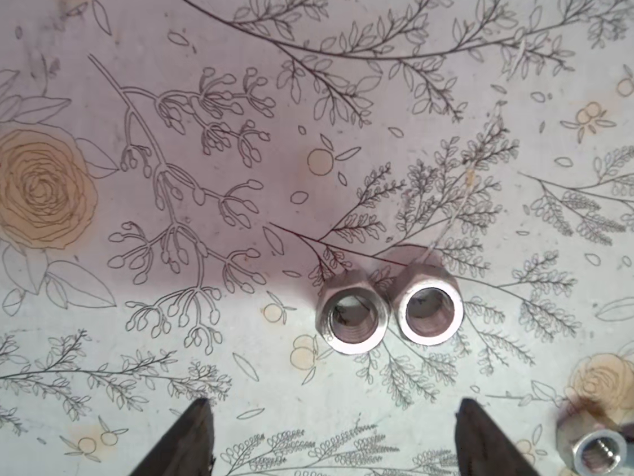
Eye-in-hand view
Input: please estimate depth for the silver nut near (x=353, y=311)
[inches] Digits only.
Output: 5.3
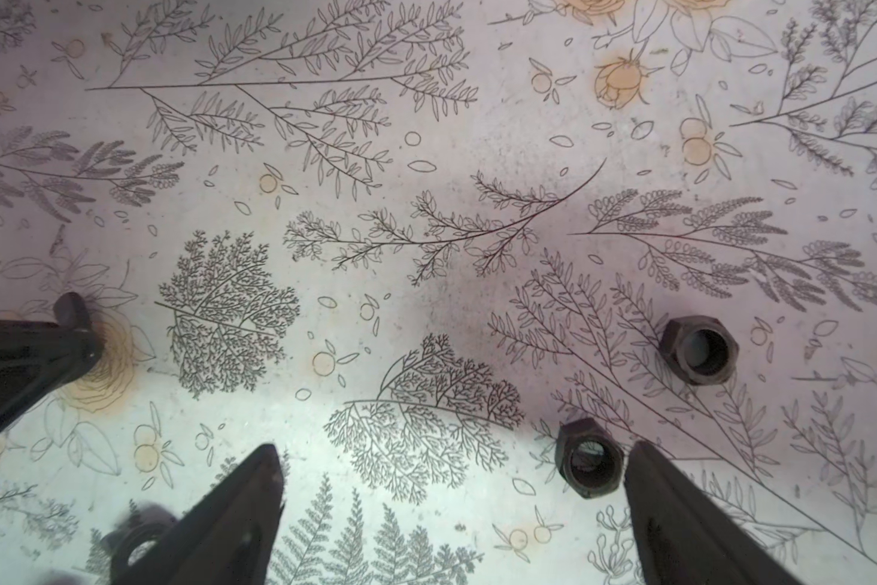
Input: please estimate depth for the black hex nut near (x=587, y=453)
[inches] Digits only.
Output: 5.9
